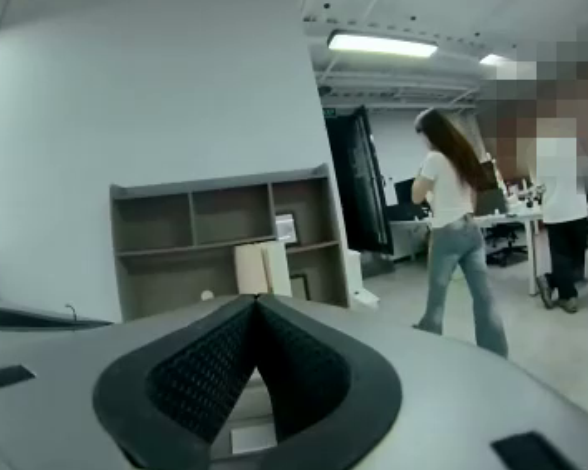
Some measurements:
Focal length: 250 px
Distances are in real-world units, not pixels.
need distance the point at 465,324 to the point at 392,151 Approx. 291 cm
Estimate the camera's range to the point at 452,5. Approx. 167 cm
Judging from the image, how far is the point at 452,5 from the point at 258,243? Approx. 297 cm
Looking at this photo, what's the depth of the point at 480,117? Approx. 403 cm
